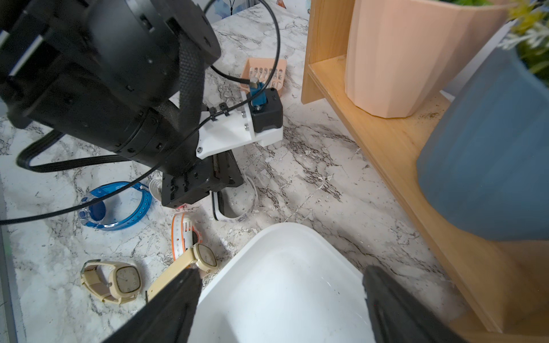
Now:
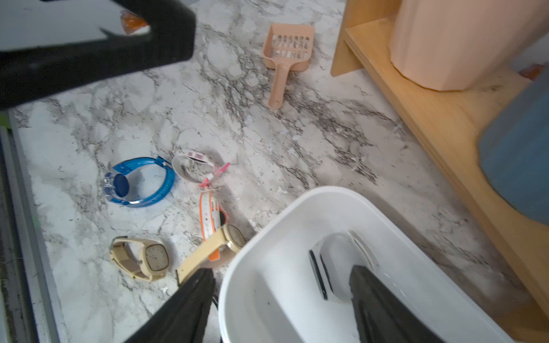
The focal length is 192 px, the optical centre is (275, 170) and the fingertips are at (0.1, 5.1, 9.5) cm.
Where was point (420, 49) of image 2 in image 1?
[363, 84]
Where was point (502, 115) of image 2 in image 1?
[430, 138]
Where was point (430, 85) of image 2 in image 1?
[377, 113]
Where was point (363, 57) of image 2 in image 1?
[323, 89]
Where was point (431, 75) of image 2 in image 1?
[376, 105]
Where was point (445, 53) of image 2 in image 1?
[381, 87]
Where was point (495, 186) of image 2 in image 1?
[429, 201]
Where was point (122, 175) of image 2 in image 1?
[98, 199]
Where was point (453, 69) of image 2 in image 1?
[391, 99]
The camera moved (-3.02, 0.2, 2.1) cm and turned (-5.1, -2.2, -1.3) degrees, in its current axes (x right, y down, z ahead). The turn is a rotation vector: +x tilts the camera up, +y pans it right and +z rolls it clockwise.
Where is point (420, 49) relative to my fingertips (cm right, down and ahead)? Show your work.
Match in image 1: (363, 84)
Lens distortion: small
Without the rotation = (363, 84) rotated by (5.1, 2.2, 1.3) degrees = (379, 63)
Parallax in x = 379 − 420 = -41 px
Pixels from centre = 379 − 275 = 104 px
Depth = (focal length × move right − pixels from centre × move ahead) / parallax = (192 × (-3.02) − 104 × 2.1) / (-41) = (-579.84 − 218.4) / (-41) = -798.24 / (-41) = 19.5 cm
Right of the camera ≈ 14.8 cm
Down from the camera ≈ -11.5 cm
Offset = (right, down, depth) − fingertips = (14.8, -11.5, 19.5) − (0.1, 5.1, 9.5) = (14.7, -16.6, 10.0) cm
Between the fingers? no
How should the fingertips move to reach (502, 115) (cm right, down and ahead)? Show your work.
Match in image 1: (430, 138)
Lens distortion: small
Without the rotation = (430, 138) rotated by (5.1, 2.2, 1.3) degrees = (447, 123)
Parallax in x = 447 − 502 = -55 px
Pixels from centre = 447 − 275 = 172 px
Depth = (focal length × move right − pixels from centre × move ahead) / parallax = (192 × (-3.02) − 172 × 2.1) / (-55) = (-579.84 − 361.2) / (-55) = -941.04 / (-55) = 17.1 cm
Right of the camera ≈ 20.3 cm
Down from the camera ≈ -4.6 cm
Offset = (right, down, depth) − fingertips = (20.3, -4.6, 17.1) − (0.1, 5.1, 9.5) = (20.2, -9.7, 7.6) cm
Between the fingers? no
